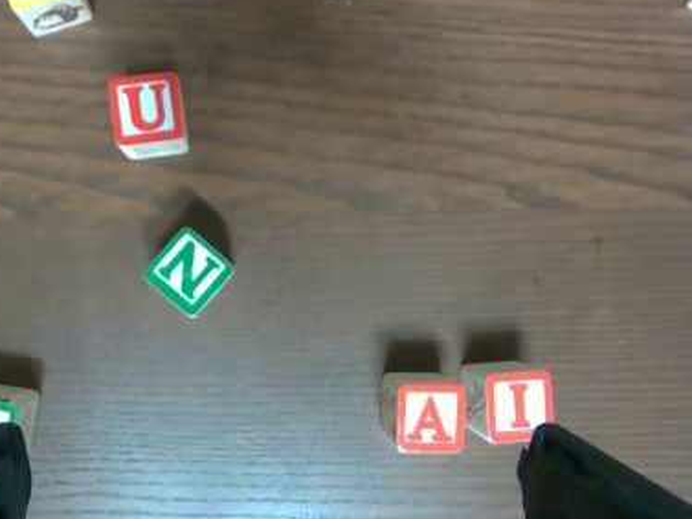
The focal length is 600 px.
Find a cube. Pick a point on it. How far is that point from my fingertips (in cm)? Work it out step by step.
Where the fingertips would meet: pixel (265, 459), depth ≈ 9.5 cm
Cube: pixel (149, 129), depth ≈ 25.7 cm
Forward = object depth - fingertip depth = 25.7 - 9.5 = 16.2 cm
Right of the fingertips ≈ -5.1 cm
Down from the fingertips ≈ -8.5 cm
Total distance = √(forward² + right² + down²) = √(16.2² + (-5.1)² + (-8.5)²) = 19.0 cm
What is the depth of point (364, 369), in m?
0.290
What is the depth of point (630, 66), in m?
0.304
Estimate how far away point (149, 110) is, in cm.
25.8
